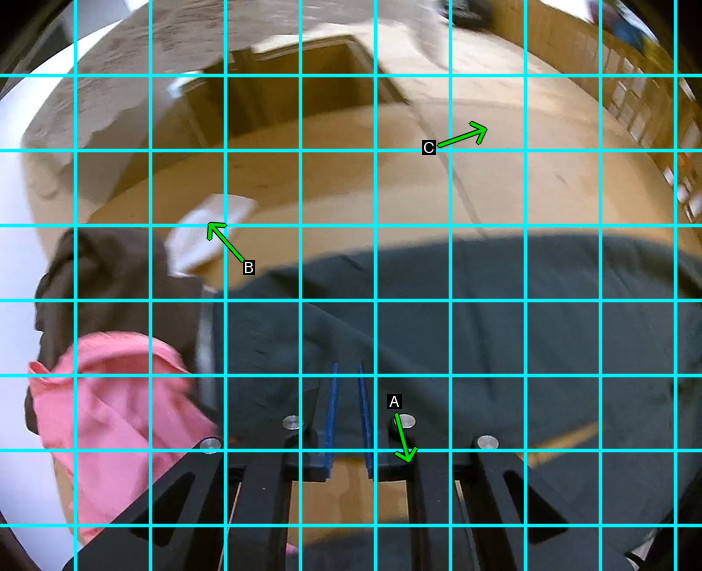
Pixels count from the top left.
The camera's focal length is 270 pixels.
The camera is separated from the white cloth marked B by 0.257 m.
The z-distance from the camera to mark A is 0.062 m.
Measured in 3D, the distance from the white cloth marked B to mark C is 0.401 m.
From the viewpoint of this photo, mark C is 0.310 m away.
